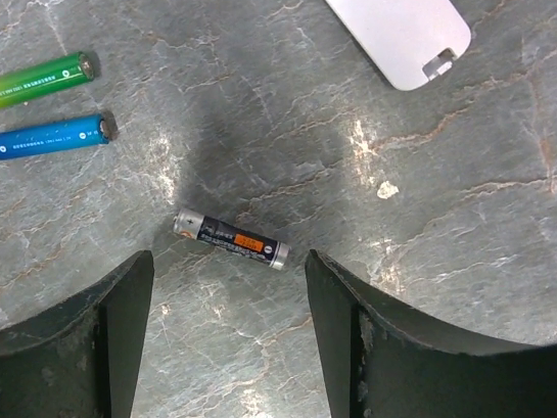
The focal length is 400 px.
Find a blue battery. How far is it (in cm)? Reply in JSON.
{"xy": [52, 137], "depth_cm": 13.8}
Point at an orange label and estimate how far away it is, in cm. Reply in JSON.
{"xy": [251, 243], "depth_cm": 14.6}
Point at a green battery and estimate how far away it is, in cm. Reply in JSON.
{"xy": [32, 81], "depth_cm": 13.4}
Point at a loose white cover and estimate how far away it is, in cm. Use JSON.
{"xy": [388, 19], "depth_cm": 12.3}
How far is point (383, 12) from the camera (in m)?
0.123
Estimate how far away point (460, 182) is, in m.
0.140
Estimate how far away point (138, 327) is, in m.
0.131
